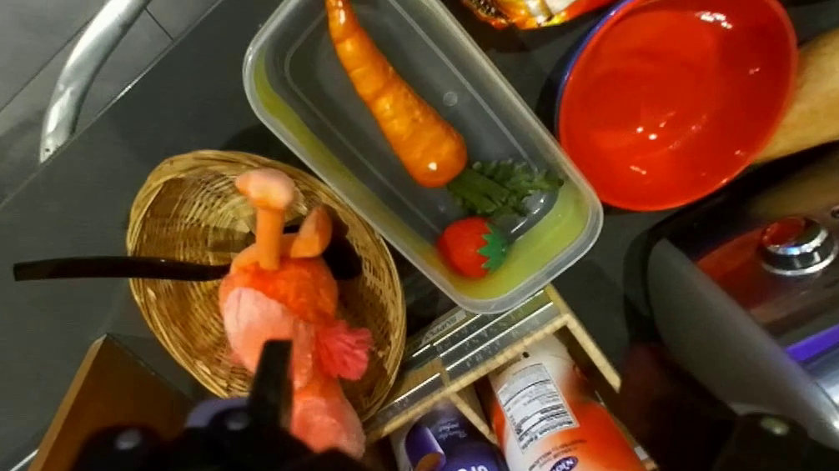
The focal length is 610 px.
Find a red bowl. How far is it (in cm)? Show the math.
Position in the image: (678, 84)
Opposite edges: (559, 105), (786, 105)
Size in pixels = 786 − 559 = 227 px
Physical size ≈ 13.7 cm
Depth = focal length × physical size / size in pixels = 610 × 13.7 / 227 = 36.8 cm
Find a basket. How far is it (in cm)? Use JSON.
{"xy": [193, 215], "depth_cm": 42.3}
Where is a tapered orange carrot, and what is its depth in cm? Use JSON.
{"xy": [426, 142], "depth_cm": 37.9}
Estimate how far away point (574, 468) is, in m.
0.35
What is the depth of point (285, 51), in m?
0.38
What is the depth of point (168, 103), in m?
0.40
